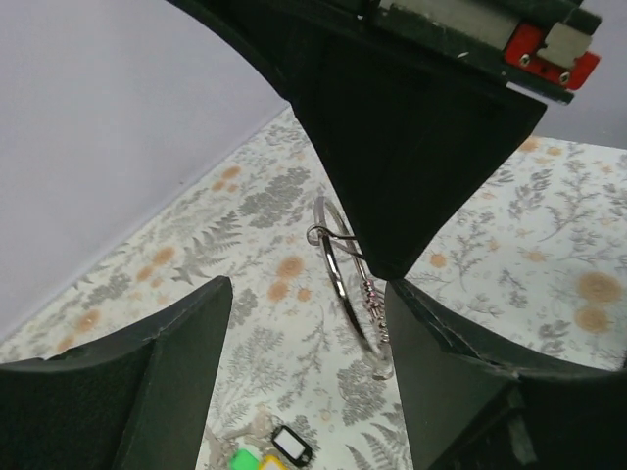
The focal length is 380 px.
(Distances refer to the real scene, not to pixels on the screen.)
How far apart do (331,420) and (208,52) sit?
2.230 feet

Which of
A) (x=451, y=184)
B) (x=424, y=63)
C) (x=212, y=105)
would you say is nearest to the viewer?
(x=424, y=63)

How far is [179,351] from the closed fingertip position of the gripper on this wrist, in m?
0.064

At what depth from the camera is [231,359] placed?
457 millimetres

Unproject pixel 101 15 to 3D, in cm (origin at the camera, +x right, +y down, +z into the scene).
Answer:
(-33.0, -34.6, 57.9)

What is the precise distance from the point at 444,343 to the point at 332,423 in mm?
328

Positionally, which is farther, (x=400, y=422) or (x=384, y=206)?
(x=400, y=422)

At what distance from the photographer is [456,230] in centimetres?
49.5

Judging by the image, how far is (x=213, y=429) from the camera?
1.327 ft

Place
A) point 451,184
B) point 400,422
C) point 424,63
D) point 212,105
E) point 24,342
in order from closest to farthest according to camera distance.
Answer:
point 424,63 → point 451,184 → point 400,422 → point 24,342 → point 212,105

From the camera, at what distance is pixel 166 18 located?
2.124 ft

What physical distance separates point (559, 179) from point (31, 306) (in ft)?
2.765

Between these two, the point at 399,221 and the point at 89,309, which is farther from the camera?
the point at 89,309

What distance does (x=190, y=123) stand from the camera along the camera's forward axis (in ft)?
2.455

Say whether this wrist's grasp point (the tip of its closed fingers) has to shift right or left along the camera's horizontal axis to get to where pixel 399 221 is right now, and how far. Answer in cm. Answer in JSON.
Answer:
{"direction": "right", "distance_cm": 3.2}

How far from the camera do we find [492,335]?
0.091 m

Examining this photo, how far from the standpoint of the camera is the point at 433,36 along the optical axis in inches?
3.23

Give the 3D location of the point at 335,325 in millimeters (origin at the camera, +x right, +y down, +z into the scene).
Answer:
(23, 100, 449)

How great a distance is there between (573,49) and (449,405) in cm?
8.1

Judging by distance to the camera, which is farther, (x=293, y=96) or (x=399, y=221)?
(x=399, y=221)

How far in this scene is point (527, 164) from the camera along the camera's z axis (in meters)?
0.539

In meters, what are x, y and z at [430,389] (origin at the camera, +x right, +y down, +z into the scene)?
(0.029, 0.038, 0.097)

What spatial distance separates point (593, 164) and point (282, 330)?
467 millimetres

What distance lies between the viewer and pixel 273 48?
98 millimetres

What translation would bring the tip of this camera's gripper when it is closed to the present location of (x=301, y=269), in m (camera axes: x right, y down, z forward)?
(-0.016, 0.022, 0.375)

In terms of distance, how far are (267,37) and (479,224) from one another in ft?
1.486

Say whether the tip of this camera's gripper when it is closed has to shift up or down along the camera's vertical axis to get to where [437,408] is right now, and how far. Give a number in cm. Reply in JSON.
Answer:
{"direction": "down", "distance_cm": 2.3}
